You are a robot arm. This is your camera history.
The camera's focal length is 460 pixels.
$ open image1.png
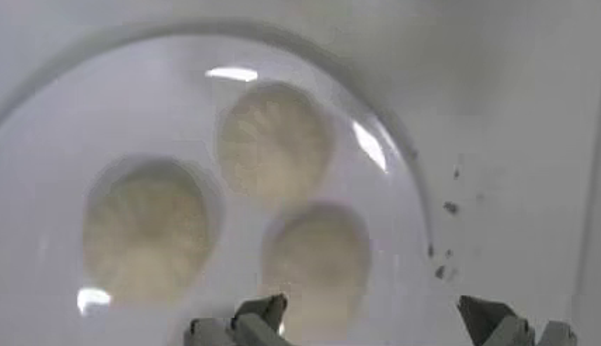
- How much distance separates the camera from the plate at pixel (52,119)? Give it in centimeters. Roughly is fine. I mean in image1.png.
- About 31 cm from the camera.
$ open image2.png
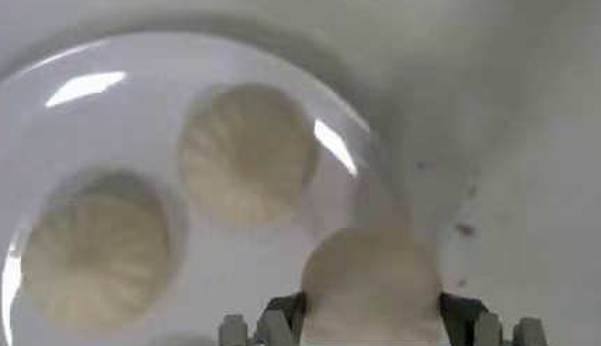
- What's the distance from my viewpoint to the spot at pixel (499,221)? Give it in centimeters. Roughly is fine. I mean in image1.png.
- Its depth is about 37 cm.
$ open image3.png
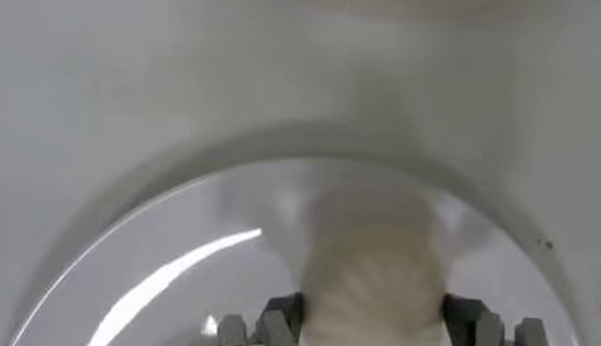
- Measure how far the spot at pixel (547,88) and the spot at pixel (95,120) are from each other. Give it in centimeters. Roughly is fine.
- I get 26 cm.
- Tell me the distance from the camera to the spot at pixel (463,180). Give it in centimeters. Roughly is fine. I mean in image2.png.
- Somewhere near 35 cm.
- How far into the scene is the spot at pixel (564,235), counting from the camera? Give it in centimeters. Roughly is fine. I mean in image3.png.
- Depth: 26 cm.
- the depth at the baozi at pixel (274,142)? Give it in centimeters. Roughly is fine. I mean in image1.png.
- 34 cm, roughly.
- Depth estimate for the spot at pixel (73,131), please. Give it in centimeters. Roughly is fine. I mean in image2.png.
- Roughly 31 cm.
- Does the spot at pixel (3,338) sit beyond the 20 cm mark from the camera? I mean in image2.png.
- yes
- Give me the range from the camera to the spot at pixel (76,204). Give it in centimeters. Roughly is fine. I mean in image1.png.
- Around 32 cm.
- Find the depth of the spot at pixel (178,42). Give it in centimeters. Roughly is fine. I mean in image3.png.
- Estimated at 26 cm.
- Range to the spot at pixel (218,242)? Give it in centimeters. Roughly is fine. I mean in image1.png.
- Approximately 34 cm.
